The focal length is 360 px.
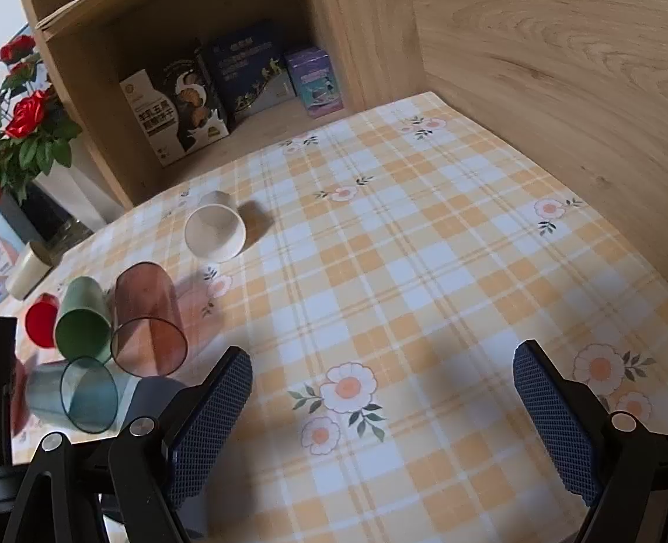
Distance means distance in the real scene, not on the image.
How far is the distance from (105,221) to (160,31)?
0.457 metres

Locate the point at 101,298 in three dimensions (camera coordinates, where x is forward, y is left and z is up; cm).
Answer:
(35.2, 26.9, -3.3)

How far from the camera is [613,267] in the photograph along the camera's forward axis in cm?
22.8

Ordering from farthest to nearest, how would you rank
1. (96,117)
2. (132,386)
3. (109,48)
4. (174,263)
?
(109,48) > (96,117) > (174,263) > (132,386)

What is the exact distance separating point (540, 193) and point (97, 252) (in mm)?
636

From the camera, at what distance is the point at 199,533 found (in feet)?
0.609

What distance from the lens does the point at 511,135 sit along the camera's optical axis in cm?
37.2

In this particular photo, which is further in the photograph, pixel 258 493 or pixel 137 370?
pixel 137 370

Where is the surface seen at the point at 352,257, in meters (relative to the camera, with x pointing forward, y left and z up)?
(0.326, -0.017, 0.013)

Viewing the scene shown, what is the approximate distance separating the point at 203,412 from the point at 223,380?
0.52 inches

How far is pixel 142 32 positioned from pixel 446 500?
966 mm

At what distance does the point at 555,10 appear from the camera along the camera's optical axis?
20.3 centimetres

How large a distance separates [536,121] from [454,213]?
140 millimetres

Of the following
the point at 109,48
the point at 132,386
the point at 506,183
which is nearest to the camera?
the point at 132,386

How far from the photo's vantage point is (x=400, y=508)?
17.6 centimetres

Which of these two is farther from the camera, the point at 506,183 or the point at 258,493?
the point at 506,183

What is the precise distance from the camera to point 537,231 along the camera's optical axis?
280mm

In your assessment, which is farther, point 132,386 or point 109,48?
point 109,48

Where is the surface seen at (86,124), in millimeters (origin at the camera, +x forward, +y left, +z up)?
(436, 400, 220)

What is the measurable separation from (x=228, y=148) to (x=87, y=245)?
333 millimetres

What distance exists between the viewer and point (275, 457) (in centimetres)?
22.0

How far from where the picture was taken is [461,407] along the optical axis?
0.678 ft

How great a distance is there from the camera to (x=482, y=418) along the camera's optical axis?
19.7cm
